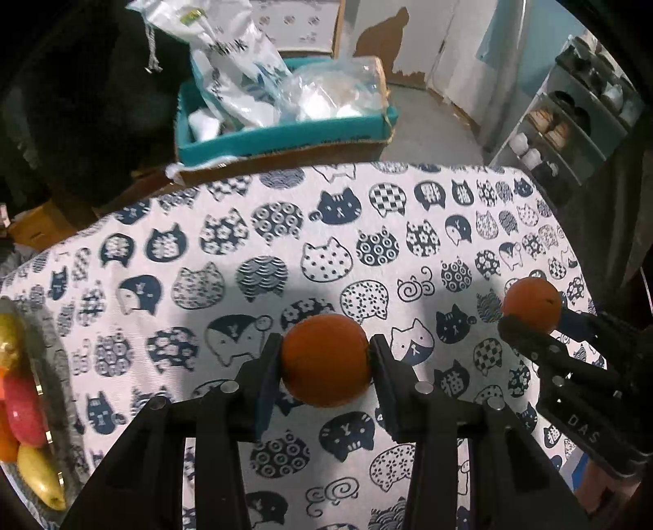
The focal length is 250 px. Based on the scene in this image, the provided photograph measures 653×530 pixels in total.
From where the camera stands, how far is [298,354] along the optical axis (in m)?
0.098

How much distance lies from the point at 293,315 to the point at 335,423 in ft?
0.281

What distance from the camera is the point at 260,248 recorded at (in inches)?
7.56

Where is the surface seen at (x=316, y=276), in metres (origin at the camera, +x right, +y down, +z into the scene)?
(-0.006, 0.001, 0.197)

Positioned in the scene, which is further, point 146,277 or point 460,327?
point 460,327

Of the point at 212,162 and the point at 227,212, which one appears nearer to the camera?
the point at 227,212

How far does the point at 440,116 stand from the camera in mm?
1133

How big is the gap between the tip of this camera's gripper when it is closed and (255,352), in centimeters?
6.2

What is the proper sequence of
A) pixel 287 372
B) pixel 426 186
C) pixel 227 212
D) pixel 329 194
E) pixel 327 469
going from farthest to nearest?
pixel 426 186 > pixel 329 194 > pixel 227 212 > pixel 327 469 > pixel 287 372

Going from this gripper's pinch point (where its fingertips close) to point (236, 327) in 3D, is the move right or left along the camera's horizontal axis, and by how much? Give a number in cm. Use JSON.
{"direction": "left", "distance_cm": 6.3}

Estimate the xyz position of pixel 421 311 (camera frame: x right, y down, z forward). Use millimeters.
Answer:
(83, 31, 203)

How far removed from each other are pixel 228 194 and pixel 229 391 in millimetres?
171

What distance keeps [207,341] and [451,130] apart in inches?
57.60

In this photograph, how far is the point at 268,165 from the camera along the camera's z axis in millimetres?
343

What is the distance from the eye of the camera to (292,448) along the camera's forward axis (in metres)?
0.141

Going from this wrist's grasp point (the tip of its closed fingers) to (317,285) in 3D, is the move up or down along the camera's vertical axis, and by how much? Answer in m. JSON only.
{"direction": "up", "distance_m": 0.027}

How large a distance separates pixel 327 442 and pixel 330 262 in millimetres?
139

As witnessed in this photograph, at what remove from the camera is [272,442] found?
0.461 feet

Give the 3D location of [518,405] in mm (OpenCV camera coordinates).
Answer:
(192, 130, 167)

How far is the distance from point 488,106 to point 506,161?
0.400 metres

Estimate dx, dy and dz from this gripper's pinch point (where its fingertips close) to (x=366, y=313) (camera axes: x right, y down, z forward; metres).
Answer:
(0.033, -0.005, 0.064)

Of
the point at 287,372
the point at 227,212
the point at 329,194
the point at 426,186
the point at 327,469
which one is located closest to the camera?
the point at 287,372

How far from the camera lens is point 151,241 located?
17.1 cm

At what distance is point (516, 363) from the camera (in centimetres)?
19.0

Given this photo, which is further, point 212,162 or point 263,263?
point 212,162

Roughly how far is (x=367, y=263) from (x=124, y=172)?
2.312ft

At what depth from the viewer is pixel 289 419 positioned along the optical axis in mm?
151
